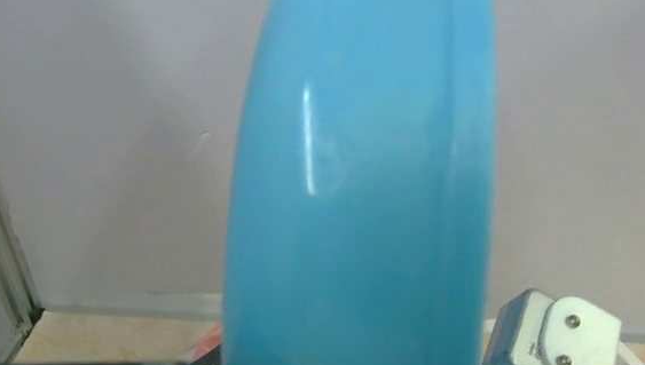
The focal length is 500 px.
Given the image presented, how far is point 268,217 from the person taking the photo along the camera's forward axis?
64 millimetres

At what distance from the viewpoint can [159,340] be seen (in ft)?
2.043

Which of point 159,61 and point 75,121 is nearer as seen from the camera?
point 159,61

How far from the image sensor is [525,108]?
0.524 meters

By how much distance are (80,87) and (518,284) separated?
1.894 feet

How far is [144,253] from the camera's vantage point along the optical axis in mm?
634

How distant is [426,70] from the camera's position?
64 millimetres

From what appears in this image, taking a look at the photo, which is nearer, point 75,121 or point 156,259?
point 75,121

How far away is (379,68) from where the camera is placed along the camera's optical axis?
64 mm

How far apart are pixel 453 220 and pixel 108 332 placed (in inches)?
26.18

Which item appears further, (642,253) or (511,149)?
(642,253)

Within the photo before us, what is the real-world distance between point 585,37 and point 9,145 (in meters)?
0.618

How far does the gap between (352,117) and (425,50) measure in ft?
0.043

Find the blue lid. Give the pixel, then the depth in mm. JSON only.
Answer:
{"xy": [359, 171], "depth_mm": 61}

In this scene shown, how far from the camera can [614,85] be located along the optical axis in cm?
50.8

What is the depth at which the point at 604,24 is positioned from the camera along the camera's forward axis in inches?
18.82

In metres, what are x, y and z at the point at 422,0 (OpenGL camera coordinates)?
(0.013, 0.024, -0.067)

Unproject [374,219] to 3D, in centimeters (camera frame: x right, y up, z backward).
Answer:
(0.6, -0.5, -6.0)
